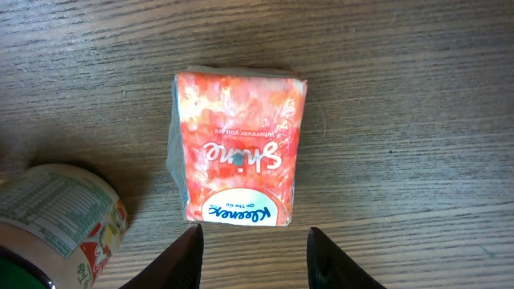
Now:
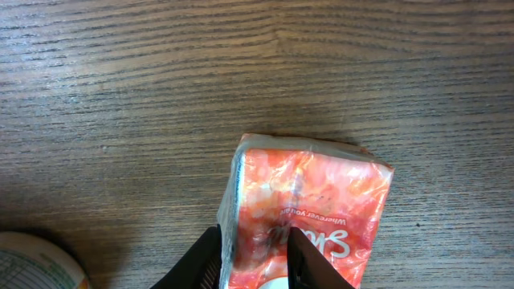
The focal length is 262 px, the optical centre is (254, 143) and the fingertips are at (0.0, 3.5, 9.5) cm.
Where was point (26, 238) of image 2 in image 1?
[72, 168]
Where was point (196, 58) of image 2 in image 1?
[193, 9]
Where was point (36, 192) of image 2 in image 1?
[74, 132]
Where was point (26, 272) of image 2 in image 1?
[76, 189]
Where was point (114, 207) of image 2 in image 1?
[136, 142]
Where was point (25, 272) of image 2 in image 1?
[76, 189]
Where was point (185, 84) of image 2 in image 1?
[185, 34]
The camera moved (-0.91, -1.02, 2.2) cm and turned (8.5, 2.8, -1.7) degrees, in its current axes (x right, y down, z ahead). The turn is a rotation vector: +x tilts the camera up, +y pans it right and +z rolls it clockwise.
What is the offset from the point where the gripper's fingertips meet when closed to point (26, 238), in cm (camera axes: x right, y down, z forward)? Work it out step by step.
Same point in image 1: (72, 168)
Lens distortion: small
With the camera's turn undone = (72, 168) rotated by (-8.5, -2.8, 1.7) degrees = (46, 204)
Disparity in y = 204 − 238 = -34 px
Pixels from centre = 204 − 143 = 61 px
Depth = (focal length × move down − pixels from centre × move ahead) / disparity = (262 × (-1.02) − 61 × 2.2) / (-34) = (-267.24 − 134.2) / (-34) = -401.44 / (-34) = 11.8 cm
Right of the camera = (x − centre x) × depth / focal length = (26 − 254) × 11.8 / 262 = -10.3 cm
Down from the camera = (y − centre y) × depth / focal length = (238 − 143) × 11.8 / 262 = 4.3 cm
Offset = (right, down, depth) − fingertips = (-10.3, 4.3, 11.8) − (0.0, 3.5, 9.5) = (-10.3, 0.8, 2.3) cm
Between the fingers? no
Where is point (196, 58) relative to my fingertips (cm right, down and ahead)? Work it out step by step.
Same point in image 1: (193, 9)
Lens distortion: small
With the camera's turn undone = (193, 9) rotated by (-8.5, -2.8, 1.7) degrees = (187, 52)
Disparity in x = 187 − 196 = -9 px, too small to triangulate
Depth ≈ 10.0 cm
Right of the camera = (x − centre x) × depth / focal length = (196 − 254) × 10.0 / 262 = -2.2 cm
Down from the camera = (y − centre y) × depth / focal length = (58 − 143) × 10.0 / 262 = -3.2 cm
Offset = (right, down, depth) − fingertips = (-2.2, -3.2, 10.0) − (0.0, 3.5, 9.5) = (-2.2, -6.7, 0.5) cm
Between the fingers? no
